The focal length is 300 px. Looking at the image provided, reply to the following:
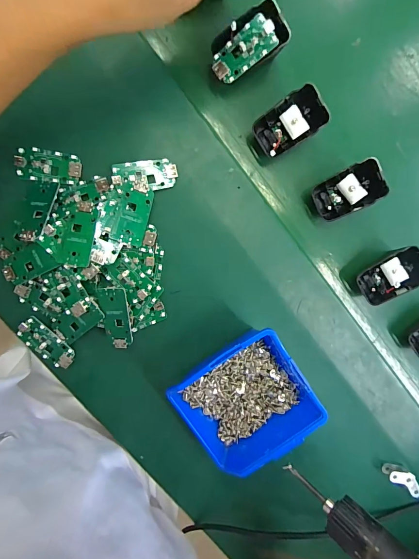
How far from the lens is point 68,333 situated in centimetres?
31.8

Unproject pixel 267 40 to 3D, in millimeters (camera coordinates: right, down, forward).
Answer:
(55, -226, 287)

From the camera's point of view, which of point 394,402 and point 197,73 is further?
point 394,402

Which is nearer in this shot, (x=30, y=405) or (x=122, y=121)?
(x=122, y=121)

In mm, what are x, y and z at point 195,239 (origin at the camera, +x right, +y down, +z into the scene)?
(-15, -42, 322)

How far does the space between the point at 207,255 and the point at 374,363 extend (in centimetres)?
23.6

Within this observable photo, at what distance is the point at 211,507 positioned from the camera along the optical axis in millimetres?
370

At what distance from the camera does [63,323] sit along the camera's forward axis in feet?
1.036

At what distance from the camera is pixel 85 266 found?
287mm

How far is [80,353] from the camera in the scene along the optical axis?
1.067 feet

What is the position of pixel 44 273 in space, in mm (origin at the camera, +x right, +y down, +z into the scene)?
(-164, -6, 302)

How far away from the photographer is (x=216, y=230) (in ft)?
1.058

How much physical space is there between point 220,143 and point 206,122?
0.026 m

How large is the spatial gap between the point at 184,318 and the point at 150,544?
194 millimetres

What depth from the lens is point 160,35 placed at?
0.310 metres

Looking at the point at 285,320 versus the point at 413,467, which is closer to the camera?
the point at 285,320

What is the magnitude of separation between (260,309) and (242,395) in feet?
0.312

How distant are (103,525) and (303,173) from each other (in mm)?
366

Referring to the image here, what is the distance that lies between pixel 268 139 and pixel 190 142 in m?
0.083

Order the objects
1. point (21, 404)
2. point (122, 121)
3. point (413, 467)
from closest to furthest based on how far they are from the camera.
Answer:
point (122, 121), point (21, 404), point (413, 467)

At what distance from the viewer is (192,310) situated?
335 mm

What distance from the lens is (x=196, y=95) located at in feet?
1.045

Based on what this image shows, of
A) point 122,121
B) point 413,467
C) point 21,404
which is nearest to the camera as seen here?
point 122,121
